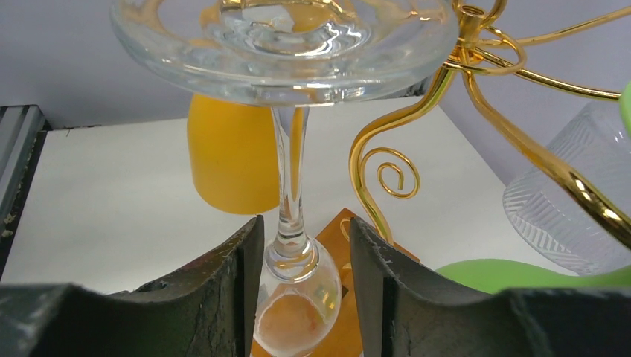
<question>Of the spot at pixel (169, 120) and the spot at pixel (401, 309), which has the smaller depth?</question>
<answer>The spot at pixel (401, 309) is nearer.</answer>
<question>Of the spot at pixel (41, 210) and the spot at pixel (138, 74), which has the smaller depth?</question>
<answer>The spot at pixel (41, 210) is nearer.</answer>
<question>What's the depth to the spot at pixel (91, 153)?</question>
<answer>Somewhere near 47.9 centimeters.</answer>
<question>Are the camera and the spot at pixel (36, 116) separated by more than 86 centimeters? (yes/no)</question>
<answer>No</answer>
